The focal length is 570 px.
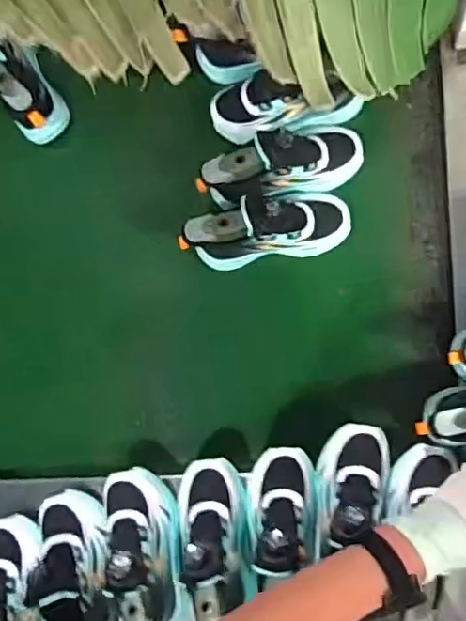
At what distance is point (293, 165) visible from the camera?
72.1cm

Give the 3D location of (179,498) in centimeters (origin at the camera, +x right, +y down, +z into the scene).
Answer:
(-6.2, 23.3, 69.7)

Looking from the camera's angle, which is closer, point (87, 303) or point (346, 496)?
point (346, 496)

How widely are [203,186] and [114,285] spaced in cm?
39.2

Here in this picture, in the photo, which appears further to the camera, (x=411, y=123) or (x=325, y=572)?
(x=411, y=123)

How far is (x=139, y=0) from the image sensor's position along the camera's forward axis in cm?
69.5

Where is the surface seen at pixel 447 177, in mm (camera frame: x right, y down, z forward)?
(282, -171, 734)

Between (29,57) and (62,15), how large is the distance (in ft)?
0.57

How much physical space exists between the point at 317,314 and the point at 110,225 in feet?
1.50

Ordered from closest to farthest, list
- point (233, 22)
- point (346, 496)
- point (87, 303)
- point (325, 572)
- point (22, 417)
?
point (325, 572) → point (346, 496) → point (233, 22) → point (22, 417) → point (87, 303)

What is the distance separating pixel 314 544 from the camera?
0.65 m

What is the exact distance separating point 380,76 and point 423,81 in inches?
3.90

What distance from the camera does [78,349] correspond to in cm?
102.0

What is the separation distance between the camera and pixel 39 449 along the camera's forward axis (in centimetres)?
94.3

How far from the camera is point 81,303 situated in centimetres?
103.6

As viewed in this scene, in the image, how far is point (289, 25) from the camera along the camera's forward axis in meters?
0.66

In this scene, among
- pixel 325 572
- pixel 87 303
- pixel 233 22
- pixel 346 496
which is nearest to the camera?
pixel 325 572

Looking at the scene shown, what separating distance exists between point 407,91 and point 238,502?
577 mm

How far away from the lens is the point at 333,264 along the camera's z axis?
0.80m

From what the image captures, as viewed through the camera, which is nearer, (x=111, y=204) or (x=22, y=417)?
(x=22, y=417)

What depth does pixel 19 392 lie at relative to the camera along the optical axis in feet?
3.11

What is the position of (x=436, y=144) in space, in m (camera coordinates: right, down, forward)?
(0.273, -0.218, 0.756)

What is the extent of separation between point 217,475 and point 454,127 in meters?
0.54
